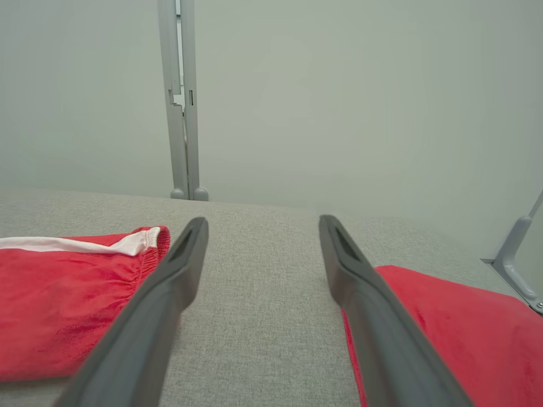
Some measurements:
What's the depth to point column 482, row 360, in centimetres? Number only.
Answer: 20.6
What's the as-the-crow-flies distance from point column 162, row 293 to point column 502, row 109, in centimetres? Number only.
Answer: 86.4
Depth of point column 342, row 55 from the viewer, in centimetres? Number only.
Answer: 62.7
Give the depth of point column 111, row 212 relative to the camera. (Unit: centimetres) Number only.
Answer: 38.9
